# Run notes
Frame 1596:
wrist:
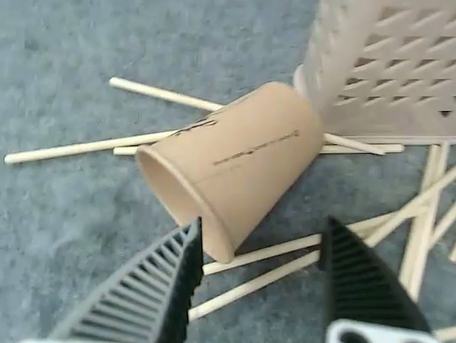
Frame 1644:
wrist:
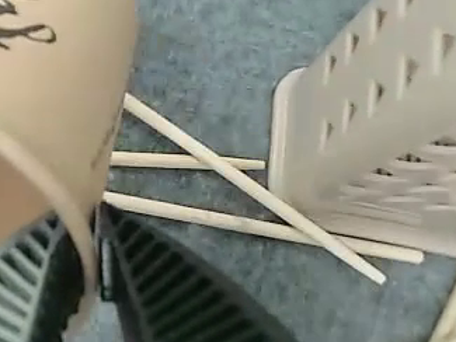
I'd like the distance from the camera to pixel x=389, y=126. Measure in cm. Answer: 19.5
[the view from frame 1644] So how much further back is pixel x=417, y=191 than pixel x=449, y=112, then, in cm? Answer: 5.0
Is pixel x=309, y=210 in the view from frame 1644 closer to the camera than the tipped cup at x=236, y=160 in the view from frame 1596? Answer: Nope.
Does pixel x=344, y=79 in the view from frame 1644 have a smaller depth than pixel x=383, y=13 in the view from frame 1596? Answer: Nope.
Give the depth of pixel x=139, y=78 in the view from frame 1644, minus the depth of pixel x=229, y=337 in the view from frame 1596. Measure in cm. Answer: 5.7
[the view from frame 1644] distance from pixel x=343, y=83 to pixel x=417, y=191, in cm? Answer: 4.5
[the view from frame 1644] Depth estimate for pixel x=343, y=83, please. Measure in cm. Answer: 23.0
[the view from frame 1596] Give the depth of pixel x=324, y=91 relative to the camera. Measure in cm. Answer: 21.7
